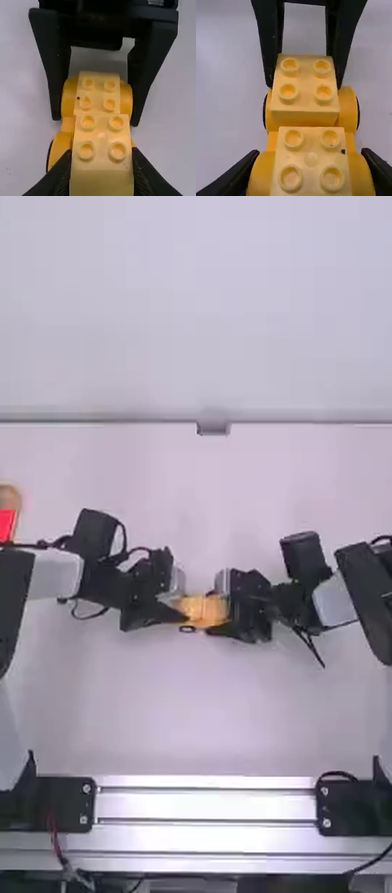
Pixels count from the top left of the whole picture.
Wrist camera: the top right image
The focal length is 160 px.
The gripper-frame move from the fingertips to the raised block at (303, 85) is 0.4 cm to the left, 4.3 cm up and 0.6 cm forward.
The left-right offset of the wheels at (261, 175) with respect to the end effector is 2.2 cm to the left.
